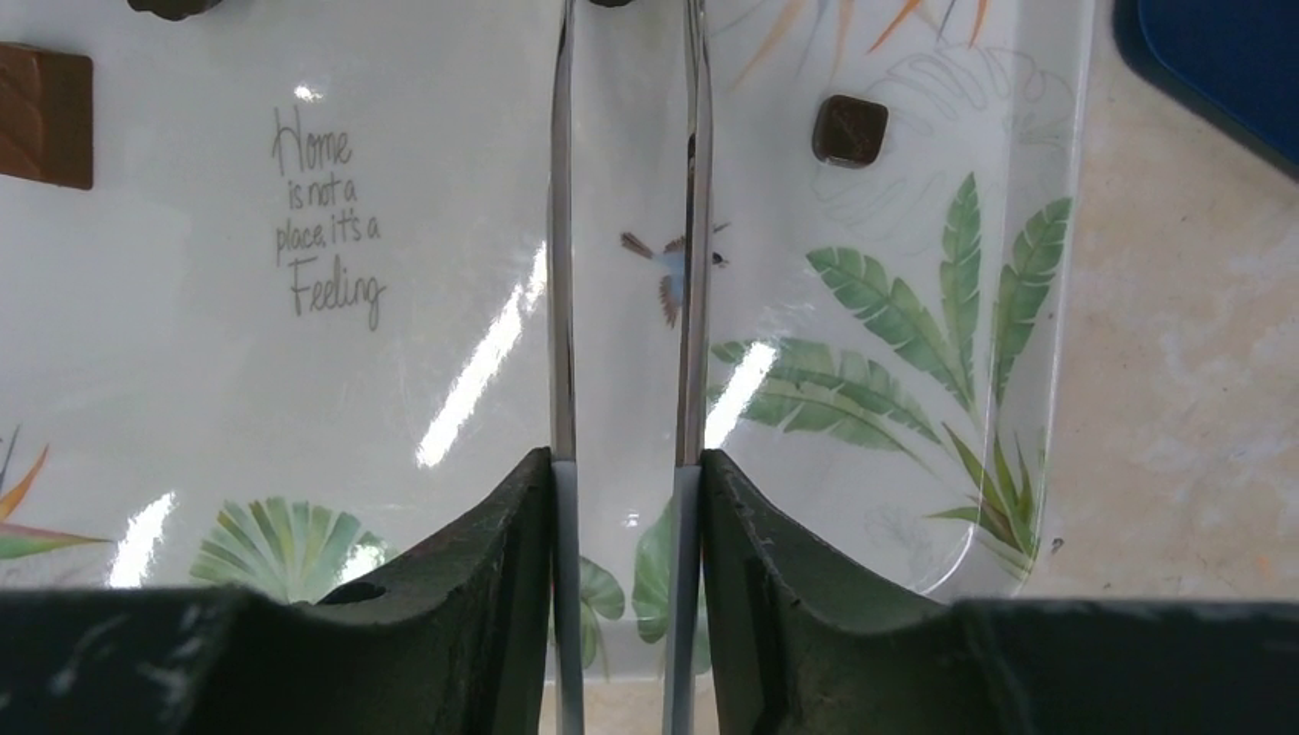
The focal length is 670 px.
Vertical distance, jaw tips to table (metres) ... 0.065
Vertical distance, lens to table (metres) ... 0.206
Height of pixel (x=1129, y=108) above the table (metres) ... 0.000
